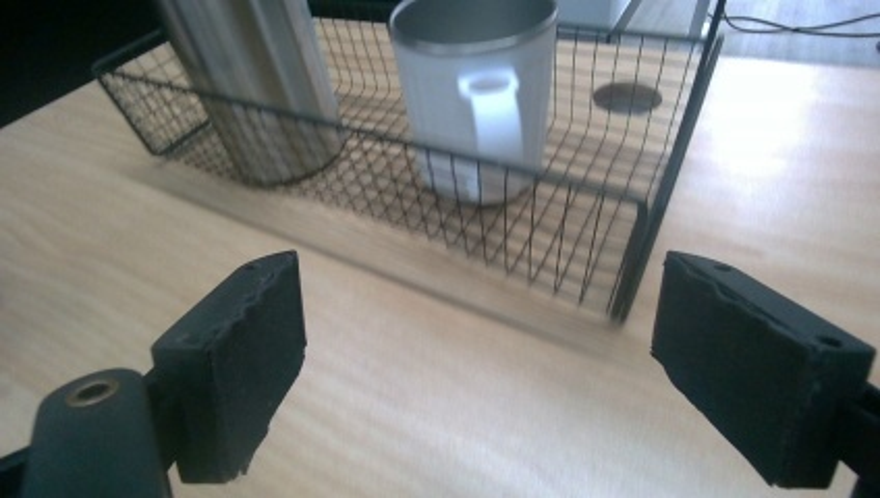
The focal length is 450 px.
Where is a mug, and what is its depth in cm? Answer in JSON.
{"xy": [474, 46], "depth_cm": 20.0}
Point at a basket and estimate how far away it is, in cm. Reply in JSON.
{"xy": [567, 235], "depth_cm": 25.6}
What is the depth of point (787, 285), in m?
0.22
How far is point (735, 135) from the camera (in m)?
0.30
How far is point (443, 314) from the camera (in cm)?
23.1
